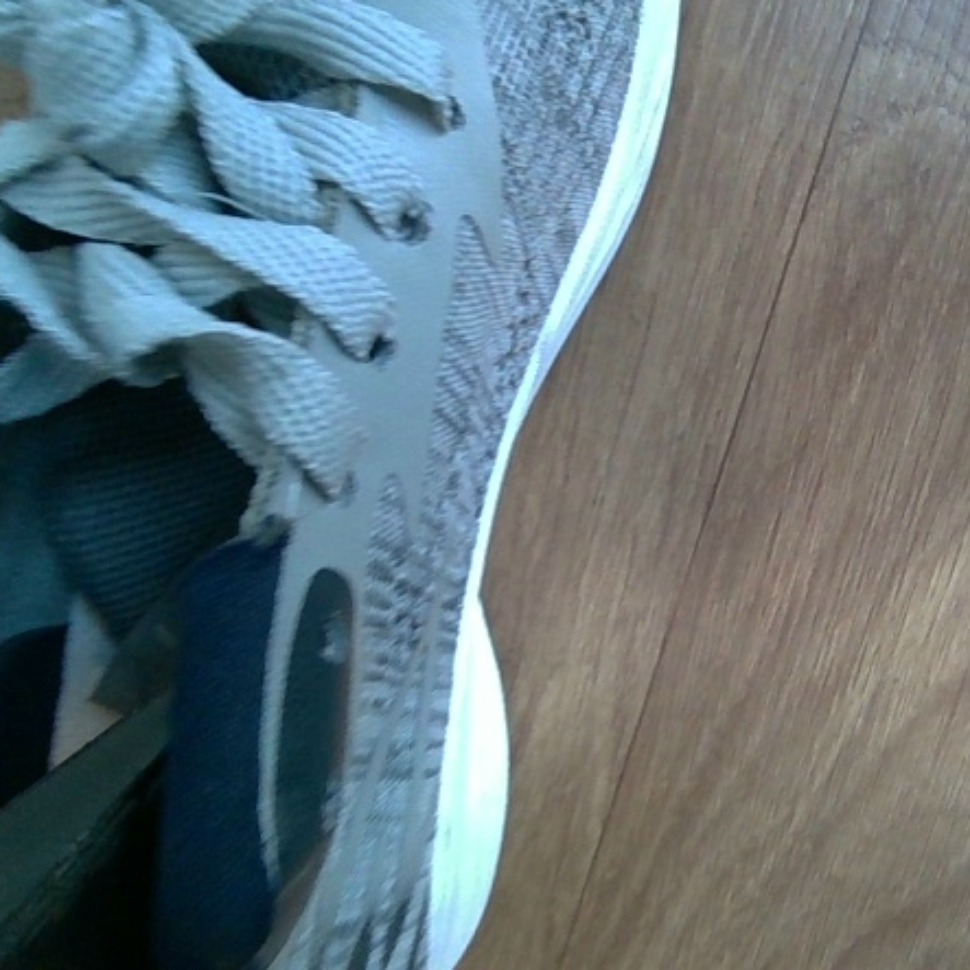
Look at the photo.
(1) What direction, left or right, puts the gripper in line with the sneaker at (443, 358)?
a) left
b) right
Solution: a)
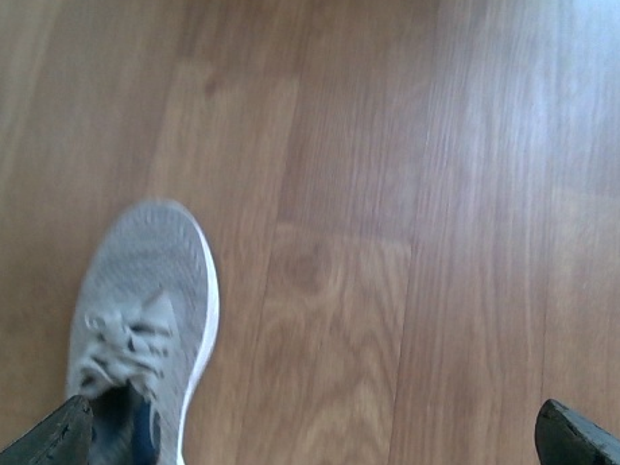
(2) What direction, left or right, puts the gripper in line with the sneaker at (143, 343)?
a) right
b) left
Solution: b)
